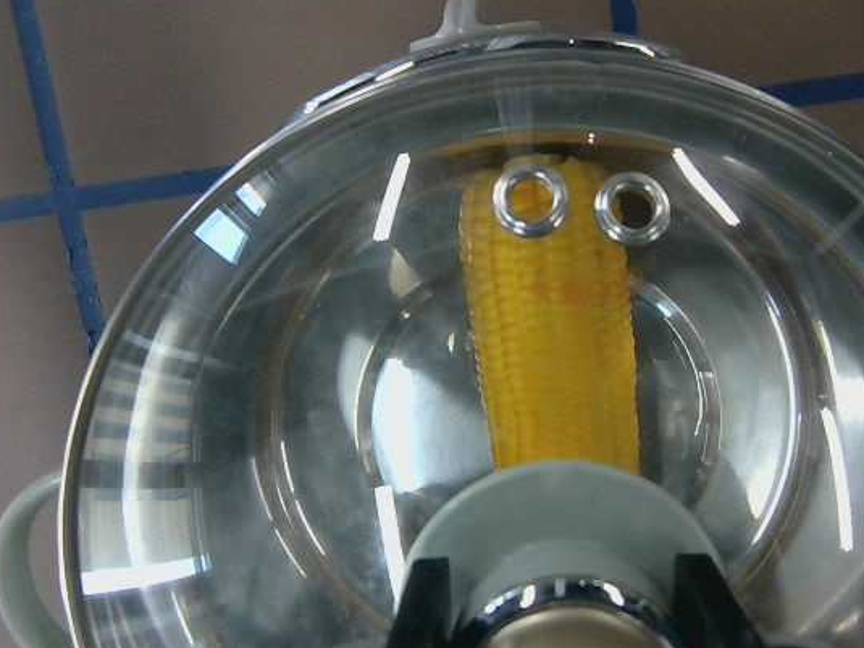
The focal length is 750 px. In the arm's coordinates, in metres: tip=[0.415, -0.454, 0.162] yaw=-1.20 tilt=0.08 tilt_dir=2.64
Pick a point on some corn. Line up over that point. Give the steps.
Corn: pixel (549, 299)
Where the gripper would land: (561, 595)
Gap right in the picture ≈ -0.002 m
Gap up in the picture ≈ 0.056 m
Picture right, in the arm's axes = (cos(yaw), sin(yaw)) = (cos(-1.20), sin(-1.20)) = (0.362, -0.932)
Picture up, in the arm's axes = (-sin(yaw), cos(yaw)) = (0.932, 0.362)
Move = gap right × picture right + gap up × picture up = -0.002 × (0.362, -0.932) + 0.056 × (0.932, 0.362) = (0.051, 0.022) m
New position = tip + move = (0.415, -0.454) + (0.051, 0.022) = (0.466, -0.432) m
Distance to move = √(0.051² + 0.022²) = 0.056 m
Lined up before the move (within 0.02 m)? 0.056 ≥ 0.02, so no
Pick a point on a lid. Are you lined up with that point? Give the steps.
Lid: pixel (512, 251)
Where the gripper would land: (561, 595)
Gap right in the picture ≈ -0.012 m
Gap up in the picture ≈ 0.070 m
Picture right, in the arm's axes = (cos(yaw), sin(yaw)) = (cos(-1.20), sin(-1.20)) = (0.362, -0.932)
Picture up, in the arm's axes = (-sin(yaw), cos(yaw)) = (0.932, 0.362)
Move = gap right × picture right + gap up × picture up = -0.012 × (0.362, -0.932) + 0.070 × (0.932, 0.362) = (0.061, 0.037) m
New position = tip + move = (0.415, -0.454) + (0.061, 0.037) = (0.476, -0.417) m
Distance to move = √(0.061² + 0.037²) = 0.071 m
Lined up (within 0.02 m)? 0.071 ≥ 0.02, so no
